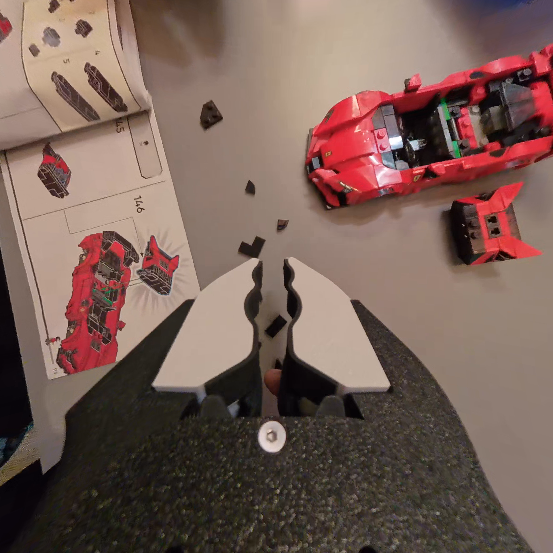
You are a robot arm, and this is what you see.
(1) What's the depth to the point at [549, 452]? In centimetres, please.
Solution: Approximately 16.0 centimetres
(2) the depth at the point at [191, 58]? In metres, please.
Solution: Approximately 0.185 metres
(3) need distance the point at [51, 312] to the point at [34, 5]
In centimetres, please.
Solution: Approximately 22.5 centimetres
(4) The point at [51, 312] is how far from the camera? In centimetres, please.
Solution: Approximately 17.6 centimetres
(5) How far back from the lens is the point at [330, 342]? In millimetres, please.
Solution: Approximately 77 millimetres
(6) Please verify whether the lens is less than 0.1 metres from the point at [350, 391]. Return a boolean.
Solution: True
